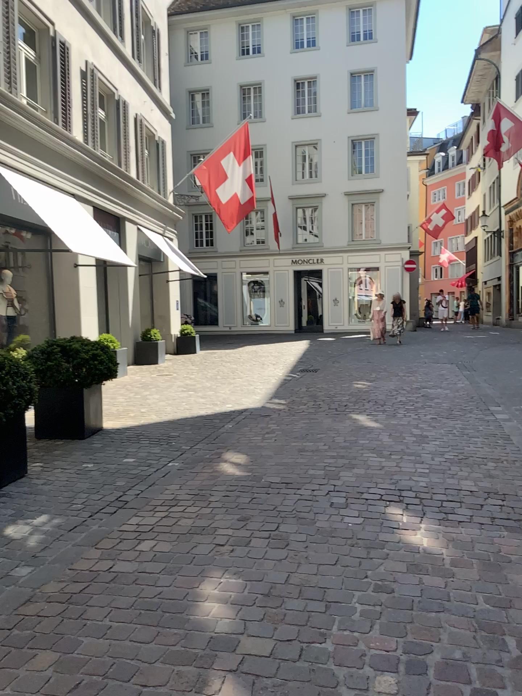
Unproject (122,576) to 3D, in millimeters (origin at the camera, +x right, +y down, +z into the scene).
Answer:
(-665, 1096, 2754)

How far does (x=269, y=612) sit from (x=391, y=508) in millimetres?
1393

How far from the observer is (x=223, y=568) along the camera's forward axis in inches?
110

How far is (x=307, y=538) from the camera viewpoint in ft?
10.2

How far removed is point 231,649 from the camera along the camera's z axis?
2.14m

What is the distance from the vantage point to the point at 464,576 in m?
2.68

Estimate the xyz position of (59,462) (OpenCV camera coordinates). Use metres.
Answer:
(-1.70, 0.97, 4.85)

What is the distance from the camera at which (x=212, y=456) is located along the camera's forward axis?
4.85 m

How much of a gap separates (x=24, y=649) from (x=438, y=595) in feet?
5.56

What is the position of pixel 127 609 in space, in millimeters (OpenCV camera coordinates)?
(-568, 1113, 2449)

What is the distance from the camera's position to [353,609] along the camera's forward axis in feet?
7.87

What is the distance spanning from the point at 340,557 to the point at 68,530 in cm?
160

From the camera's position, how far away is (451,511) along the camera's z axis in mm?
3502

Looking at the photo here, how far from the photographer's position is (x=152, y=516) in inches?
139

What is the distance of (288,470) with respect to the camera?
4391 mm
